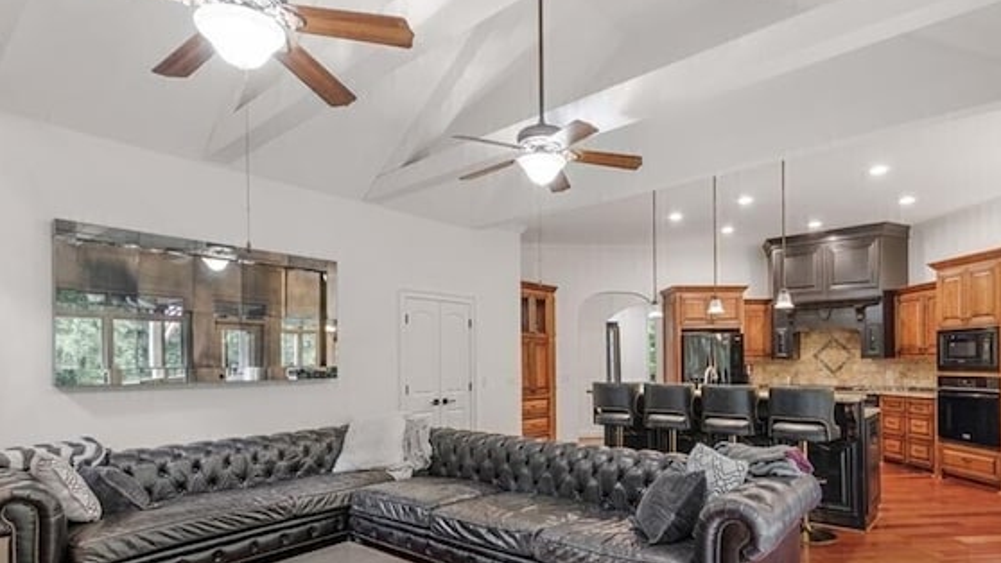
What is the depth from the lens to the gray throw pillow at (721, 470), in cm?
287.5
